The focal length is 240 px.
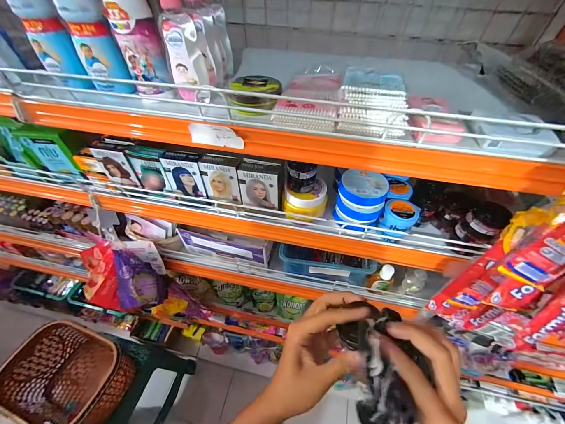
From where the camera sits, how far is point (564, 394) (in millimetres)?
752

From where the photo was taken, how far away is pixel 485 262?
1.130 feet

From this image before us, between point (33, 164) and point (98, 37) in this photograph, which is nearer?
point (98, 37)

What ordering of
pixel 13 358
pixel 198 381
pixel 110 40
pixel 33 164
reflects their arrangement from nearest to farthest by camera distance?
pixel 110 40, pixel 33 164, pixel 13 358, pixel 198 381

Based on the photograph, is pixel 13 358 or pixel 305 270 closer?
pixel 305 270

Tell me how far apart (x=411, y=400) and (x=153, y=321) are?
1375mm

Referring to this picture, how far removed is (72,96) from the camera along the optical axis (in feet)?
1.107

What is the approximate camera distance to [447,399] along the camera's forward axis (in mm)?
201

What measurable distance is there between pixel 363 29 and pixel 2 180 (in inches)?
36.70

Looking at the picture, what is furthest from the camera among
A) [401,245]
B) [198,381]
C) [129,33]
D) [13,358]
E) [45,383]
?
[198,381]

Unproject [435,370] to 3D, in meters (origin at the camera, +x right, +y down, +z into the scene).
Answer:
(0.132, 0.137, 0.206)

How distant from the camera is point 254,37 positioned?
22.16 inches

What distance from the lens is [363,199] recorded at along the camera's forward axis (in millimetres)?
387

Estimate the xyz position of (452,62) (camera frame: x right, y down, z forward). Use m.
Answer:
(0.365, -0.320, 0.512)

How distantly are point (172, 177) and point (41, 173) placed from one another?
0.309 m

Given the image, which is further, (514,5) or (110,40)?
(514,5)

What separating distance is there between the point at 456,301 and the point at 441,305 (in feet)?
0.094

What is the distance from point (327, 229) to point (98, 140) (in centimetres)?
44.9

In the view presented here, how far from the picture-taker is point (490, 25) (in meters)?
0.473

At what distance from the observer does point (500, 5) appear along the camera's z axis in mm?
451

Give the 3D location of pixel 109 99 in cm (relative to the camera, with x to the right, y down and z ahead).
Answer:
(-25.6, -16.7, 35.5)

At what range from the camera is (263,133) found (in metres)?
0.323

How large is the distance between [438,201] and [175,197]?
503mm
